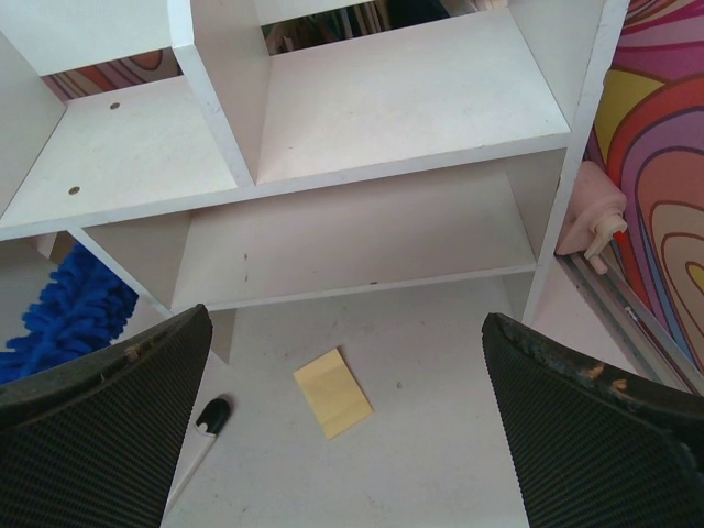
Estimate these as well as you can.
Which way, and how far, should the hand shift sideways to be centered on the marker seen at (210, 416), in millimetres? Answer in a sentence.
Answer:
The left/right gap between the gripper fingers and the marker seen at (210, 416) measures 139 millimetres to the left.
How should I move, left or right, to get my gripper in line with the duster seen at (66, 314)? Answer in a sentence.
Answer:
Relative to the gripper, the duster seen at (66, 314) is on the left.
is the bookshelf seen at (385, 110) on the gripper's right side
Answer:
yes
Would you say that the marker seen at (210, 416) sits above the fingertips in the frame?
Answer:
No.
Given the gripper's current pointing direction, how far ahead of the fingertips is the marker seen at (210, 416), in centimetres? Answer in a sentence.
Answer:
The axial distance from the jaws to the marker seen at (210, 416) is 8.0 centimetres.
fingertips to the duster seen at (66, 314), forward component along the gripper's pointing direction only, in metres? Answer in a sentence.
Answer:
Only counting the approach direction, the duster seen at (66, 314) is forward of the fingertip plane by 0.095 metres.
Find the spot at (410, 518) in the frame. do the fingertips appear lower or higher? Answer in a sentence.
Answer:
In the frame, the fingertips appear higher than the spot at (410, 518).
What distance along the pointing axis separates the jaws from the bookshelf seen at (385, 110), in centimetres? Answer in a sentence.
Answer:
The approach depth from the fingertips to the bookshelf seen at (385, 110) is about 17.2 centimetres.
